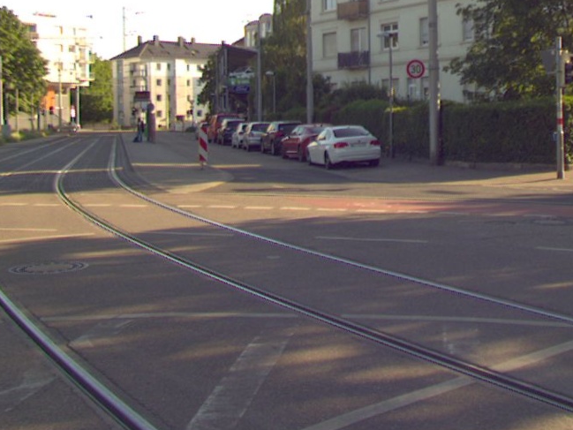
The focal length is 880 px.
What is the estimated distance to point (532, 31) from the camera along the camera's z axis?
91.4 feet

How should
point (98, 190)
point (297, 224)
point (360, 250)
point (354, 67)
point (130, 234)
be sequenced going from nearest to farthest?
point (360, 250)
point (130, 234)
point (297, 224)
point (98, 190)
point (354, 67)

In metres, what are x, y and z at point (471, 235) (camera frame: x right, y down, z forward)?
(2.40, 0.26, 11.33)

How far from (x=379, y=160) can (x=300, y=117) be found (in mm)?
19824

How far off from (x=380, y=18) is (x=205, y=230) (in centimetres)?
5232

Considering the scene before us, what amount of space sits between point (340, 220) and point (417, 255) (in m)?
3.68

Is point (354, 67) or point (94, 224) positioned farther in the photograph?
point (354, 67)

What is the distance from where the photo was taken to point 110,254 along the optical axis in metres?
10.2

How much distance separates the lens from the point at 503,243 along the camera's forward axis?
10.7 m

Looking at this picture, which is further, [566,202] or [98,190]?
[98,190]

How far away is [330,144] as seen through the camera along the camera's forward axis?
2873 centimetres

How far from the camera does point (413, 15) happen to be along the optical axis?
194 feet

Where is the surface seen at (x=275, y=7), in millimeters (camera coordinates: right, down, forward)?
(-917, -17287, 74414)

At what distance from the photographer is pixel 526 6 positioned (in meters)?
28.0

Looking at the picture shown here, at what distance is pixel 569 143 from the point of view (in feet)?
77.5

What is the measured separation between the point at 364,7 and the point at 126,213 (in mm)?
51293

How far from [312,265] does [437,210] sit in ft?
19.8

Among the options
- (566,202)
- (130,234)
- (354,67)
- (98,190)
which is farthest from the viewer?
(354,67)

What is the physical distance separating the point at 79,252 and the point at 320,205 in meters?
6.38

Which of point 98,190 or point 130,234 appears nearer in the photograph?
point 130,234

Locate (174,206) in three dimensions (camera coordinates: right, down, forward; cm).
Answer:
(-200, -17, 1622)

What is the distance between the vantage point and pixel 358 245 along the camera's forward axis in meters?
10.6

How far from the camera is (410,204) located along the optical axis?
16040mm
